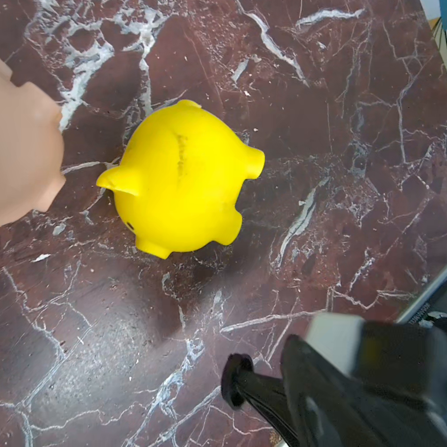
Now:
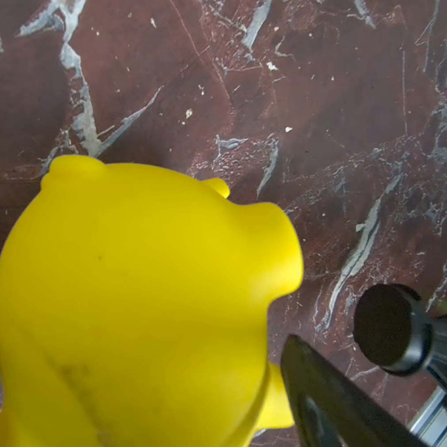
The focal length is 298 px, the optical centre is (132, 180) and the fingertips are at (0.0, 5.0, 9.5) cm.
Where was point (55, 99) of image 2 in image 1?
[133, 83]
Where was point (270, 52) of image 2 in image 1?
[246, 86]
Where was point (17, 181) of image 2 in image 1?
[108, 117]
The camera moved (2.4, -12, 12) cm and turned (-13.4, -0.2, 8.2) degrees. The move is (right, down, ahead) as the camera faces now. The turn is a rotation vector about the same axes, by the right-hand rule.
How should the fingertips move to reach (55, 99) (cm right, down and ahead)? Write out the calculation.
Match in image 1: (133, 83)
Lens distortion: small, but non-square pixels can throw off triangulation
Estimated depth: about 15.5 cm
Right of the camera: about -4.0 cm
Down from the camera: about -4.0 cm
Offset = (right, down, depth) - fingertips = (-4.0, -4.0, 15.5) - (0.0, 5.0, 9.5) = (-4.0, -9.0, 6.0) cm
Would the fingertips close on that exact spot? no
